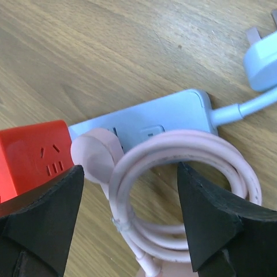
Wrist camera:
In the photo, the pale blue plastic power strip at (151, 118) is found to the right of the gripper.
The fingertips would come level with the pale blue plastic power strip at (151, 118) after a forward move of 2.8 cm.
